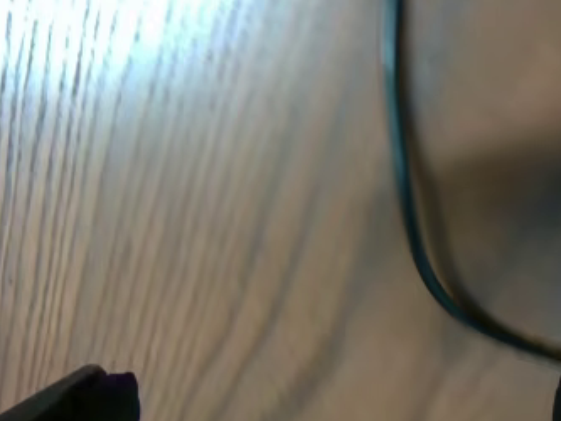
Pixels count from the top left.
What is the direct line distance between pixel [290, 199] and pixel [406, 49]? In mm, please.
62
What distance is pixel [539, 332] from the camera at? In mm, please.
188
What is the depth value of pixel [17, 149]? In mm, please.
201
